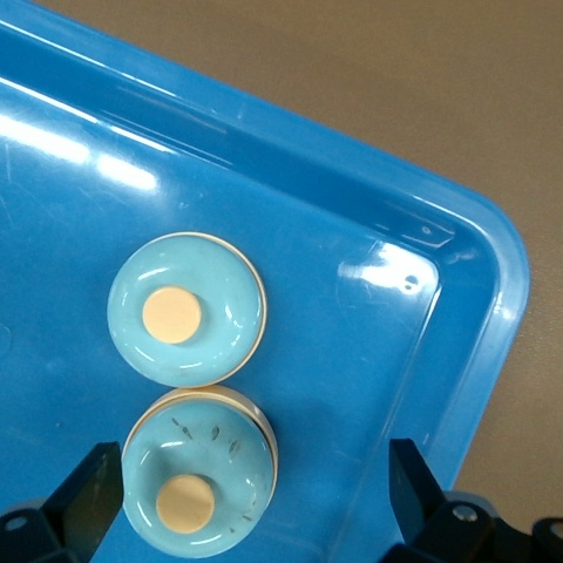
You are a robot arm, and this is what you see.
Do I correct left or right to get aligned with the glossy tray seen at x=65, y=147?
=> Left, as far as I can tell.
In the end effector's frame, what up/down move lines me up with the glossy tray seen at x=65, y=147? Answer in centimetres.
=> The gripper should go 11 centimetres up.
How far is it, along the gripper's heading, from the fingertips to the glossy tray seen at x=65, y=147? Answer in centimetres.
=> About 5 centimetres.
